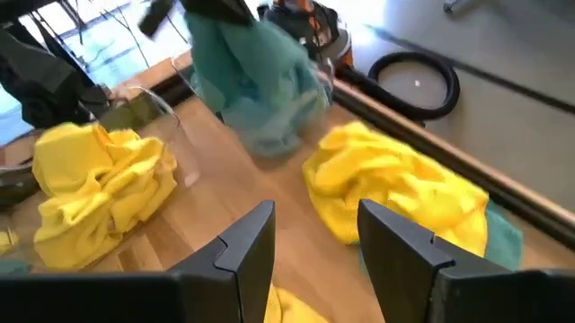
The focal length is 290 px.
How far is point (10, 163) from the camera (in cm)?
54.9
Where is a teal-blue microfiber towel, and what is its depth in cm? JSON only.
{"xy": [258, 83], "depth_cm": 37.7}
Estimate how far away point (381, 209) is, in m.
0.10
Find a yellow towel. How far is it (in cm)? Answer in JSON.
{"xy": [364, 166], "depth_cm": 35.6}
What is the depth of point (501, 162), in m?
1.32
